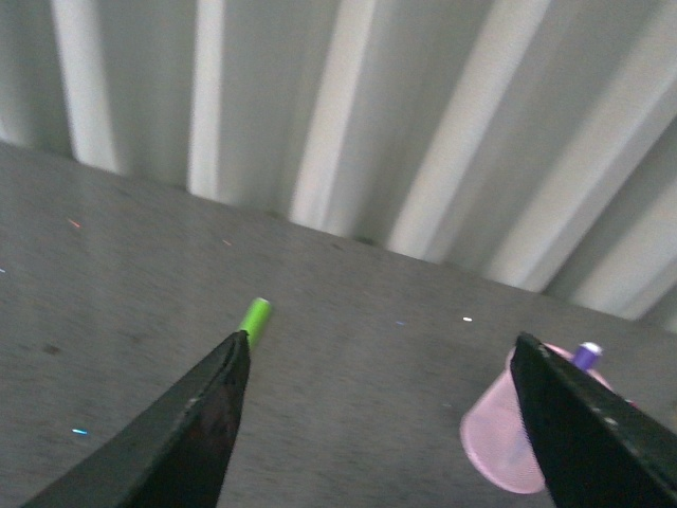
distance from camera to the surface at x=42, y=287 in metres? 0.392 meters, roughly.
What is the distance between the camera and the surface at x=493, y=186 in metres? Maybe 0.556 meters.
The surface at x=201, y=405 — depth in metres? The camera is 0.073 meters from the surface at x=201, y=405.
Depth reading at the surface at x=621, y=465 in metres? The camera is 0.066 meters from the surface at x=621, y=465.
